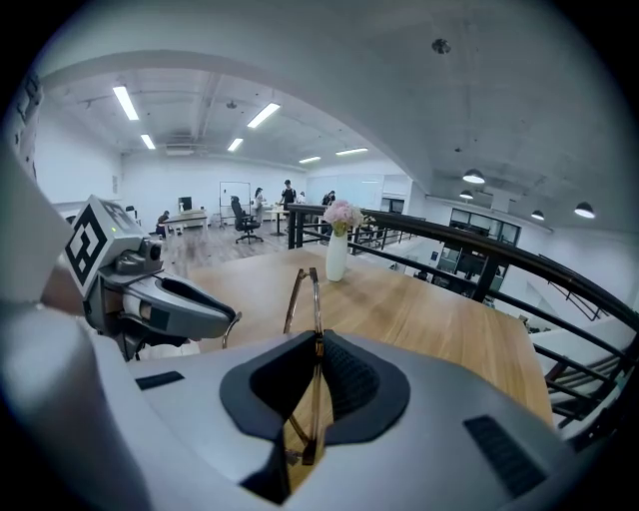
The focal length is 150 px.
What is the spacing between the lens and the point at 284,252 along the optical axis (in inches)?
33.27

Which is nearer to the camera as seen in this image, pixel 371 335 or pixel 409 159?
pixel 371 335

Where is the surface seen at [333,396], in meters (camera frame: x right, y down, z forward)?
(0.009, 0.097, 0.082)

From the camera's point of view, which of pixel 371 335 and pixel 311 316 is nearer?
pixel 371 335

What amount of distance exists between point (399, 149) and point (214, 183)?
227.23 inches

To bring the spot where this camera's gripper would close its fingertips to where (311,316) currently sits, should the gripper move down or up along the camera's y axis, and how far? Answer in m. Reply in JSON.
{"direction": "down", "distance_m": 0.105}

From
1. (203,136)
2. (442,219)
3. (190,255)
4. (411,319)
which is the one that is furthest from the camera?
(442,219)

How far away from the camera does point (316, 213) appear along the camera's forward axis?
3.851ft

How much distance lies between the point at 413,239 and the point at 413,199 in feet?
4.821

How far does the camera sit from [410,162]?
114.22 inches

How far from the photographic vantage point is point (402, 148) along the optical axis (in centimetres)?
244.7

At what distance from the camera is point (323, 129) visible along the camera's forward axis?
3.522 meters

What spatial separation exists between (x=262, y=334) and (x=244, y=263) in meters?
0.426

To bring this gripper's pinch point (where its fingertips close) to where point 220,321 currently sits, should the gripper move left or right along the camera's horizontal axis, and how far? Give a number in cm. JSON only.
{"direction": "left", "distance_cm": 8.7}

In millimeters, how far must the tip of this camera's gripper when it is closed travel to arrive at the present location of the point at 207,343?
307

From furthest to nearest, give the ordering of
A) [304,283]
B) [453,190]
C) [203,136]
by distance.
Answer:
[453,190] > [203,136] > [304,283]

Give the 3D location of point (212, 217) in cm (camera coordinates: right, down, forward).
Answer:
(-393.7, -143.8, 472.1)

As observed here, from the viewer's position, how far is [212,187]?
4.441 meters

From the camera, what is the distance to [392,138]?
214.2cm

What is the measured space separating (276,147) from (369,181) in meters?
3.589

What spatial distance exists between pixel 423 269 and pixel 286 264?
28.64 inches

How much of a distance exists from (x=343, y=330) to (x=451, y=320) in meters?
0.354

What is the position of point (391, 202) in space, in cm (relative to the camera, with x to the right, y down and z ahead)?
(249.0, -189.6, 479.8)

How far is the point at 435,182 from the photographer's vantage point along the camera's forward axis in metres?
4.430

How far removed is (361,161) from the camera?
4.738 m

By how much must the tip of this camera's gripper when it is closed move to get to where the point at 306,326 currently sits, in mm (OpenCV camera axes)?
(-27, 116, 236)

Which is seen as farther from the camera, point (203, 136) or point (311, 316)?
point (203, 136)
